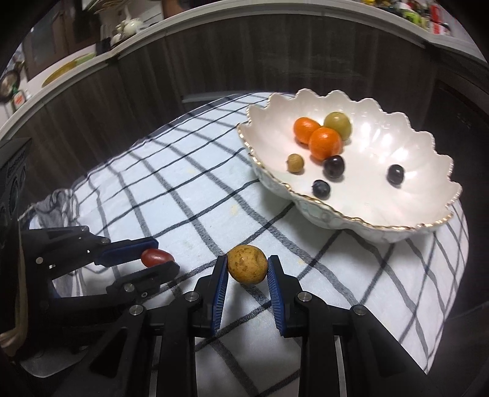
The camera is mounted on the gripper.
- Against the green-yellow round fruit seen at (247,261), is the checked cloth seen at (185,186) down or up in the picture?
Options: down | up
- up
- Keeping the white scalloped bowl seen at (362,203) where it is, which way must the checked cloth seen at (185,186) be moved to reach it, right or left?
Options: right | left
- right
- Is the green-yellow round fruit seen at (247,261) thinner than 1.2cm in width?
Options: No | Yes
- No
